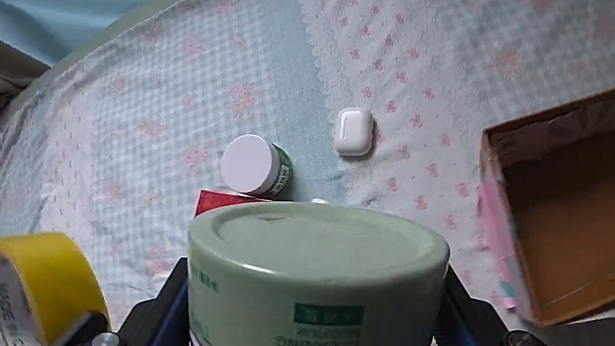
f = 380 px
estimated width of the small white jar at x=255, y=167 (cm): 8.5
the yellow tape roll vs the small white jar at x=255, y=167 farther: small white jar
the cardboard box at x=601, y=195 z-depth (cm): 32.5
